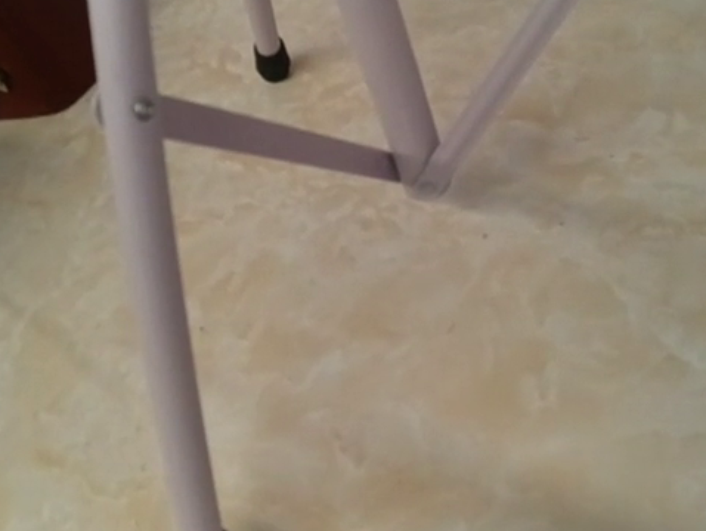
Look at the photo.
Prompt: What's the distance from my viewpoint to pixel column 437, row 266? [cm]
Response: roughly 29.5 centimetres

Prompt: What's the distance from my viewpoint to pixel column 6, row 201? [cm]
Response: roughly 43.2 centimetres

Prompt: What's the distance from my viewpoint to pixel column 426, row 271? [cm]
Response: roughly 29.6 centimetres

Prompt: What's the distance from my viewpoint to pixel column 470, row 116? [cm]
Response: roughly 25.5 centimetres

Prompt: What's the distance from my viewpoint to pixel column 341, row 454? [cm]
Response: roughly 25.3 centimetres

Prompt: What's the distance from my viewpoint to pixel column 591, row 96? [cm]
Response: roughly 33.3 centimetres

